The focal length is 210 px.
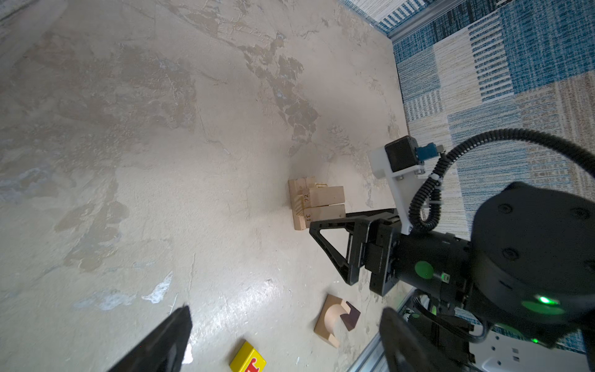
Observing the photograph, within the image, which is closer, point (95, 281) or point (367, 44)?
point (95, 281)

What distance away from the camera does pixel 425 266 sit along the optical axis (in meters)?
0.191

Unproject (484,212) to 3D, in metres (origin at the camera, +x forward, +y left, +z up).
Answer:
(0.133, -0.127, -0.020)

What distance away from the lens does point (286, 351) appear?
29.4cm

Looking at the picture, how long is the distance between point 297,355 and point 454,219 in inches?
25.43

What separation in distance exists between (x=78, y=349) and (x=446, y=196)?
859mm

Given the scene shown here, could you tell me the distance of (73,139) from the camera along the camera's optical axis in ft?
0.601

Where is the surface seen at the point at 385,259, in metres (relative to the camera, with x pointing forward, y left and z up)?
(0.195, -0.093, -0.070)

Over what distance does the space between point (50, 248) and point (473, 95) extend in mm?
892

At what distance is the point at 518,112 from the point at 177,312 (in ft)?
2.670

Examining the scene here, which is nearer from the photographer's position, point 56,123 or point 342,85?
point 56,123

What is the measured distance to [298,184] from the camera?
0.326m

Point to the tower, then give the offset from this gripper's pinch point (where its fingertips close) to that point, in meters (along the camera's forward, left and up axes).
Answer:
[317,203], offset (0.193, -0.044, 0.020)

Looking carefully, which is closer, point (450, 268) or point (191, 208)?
point (450, 268)

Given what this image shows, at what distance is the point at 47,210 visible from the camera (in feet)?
0.553

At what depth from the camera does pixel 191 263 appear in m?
0.231

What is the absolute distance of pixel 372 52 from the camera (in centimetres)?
59.1

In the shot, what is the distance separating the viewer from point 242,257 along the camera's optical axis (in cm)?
27.0
